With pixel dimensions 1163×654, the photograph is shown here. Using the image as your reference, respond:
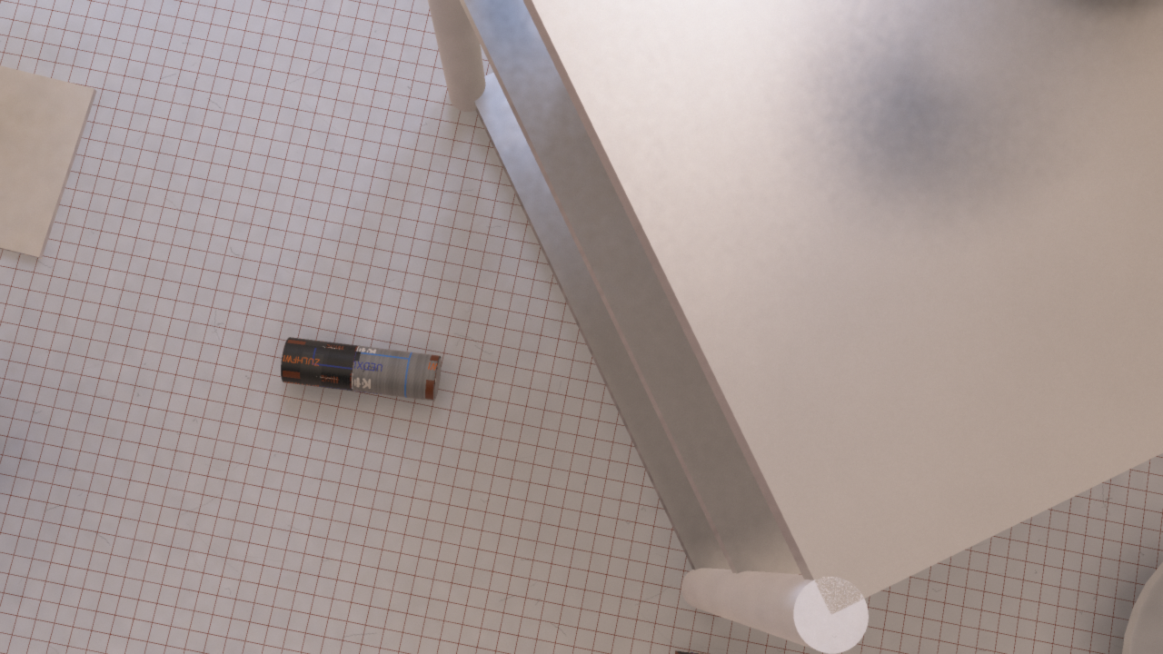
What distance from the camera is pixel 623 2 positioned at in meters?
0.344

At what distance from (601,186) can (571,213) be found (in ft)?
0.049

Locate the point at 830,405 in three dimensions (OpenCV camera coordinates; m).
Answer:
(0.062, 0.020, 0.326)

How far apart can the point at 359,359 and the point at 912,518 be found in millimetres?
322

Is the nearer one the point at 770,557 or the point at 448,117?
the point at 770,557

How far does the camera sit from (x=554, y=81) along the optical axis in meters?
0.479

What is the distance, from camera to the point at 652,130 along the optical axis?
0.338 m

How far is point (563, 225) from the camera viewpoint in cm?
60.6

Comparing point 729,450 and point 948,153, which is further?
point 729,450

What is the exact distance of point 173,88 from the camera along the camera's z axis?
627mm

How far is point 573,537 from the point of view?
594mm

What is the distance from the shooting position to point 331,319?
1.998 feet

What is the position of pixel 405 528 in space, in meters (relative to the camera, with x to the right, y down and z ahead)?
(-0.080, 0.092, 0.593)

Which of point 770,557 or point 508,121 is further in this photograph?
point 508,121

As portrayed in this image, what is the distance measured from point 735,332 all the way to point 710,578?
0.650 feet

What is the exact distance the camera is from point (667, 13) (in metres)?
0.344

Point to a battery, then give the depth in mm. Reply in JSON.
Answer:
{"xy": [361, 369], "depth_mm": 584}

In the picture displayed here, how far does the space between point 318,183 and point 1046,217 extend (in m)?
0.378
